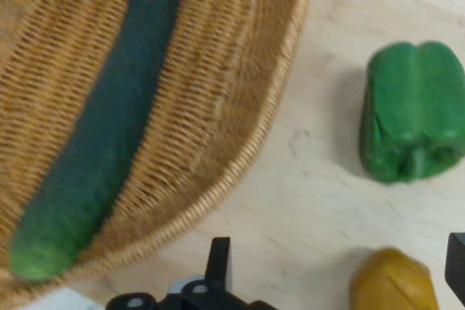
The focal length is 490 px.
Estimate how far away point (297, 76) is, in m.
0.360
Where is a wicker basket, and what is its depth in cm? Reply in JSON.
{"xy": [232, 48], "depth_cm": 36.5}
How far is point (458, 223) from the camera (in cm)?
32.1
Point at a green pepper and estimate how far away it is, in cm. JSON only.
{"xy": [416, 113], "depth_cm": 29.6}
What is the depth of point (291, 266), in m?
0.313
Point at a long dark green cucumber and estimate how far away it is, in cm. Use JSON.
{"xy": [73, 201], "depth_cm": 26.6}
